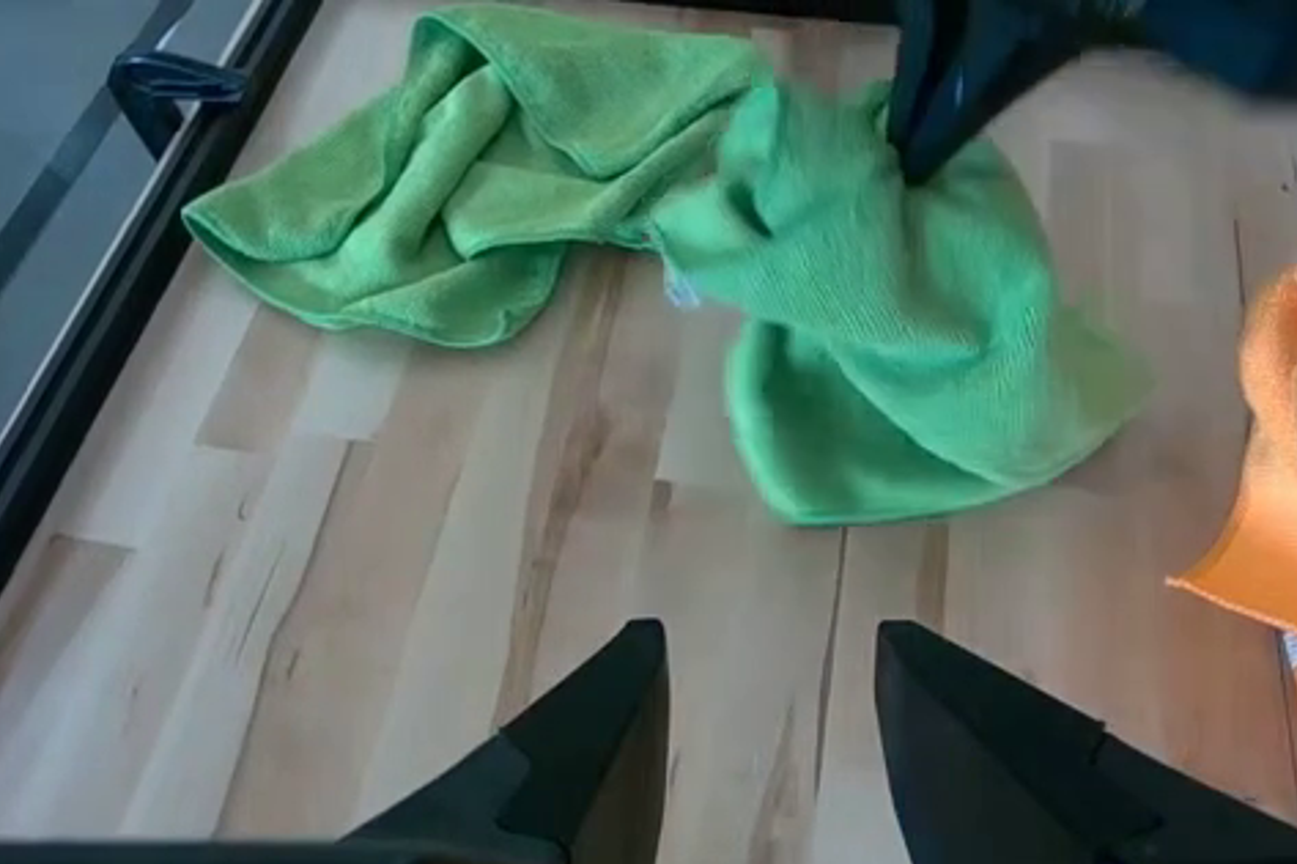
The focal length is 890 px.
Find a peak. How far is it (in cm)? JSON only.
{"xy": [908, 190], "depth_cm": 31.0}
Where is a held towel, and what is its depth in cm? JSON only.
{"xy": [908, 357], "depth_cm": 32.0}
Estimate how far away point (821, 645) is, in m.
0.37
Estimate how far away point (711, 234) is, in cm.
31.1
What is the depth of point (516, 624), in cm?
37.5
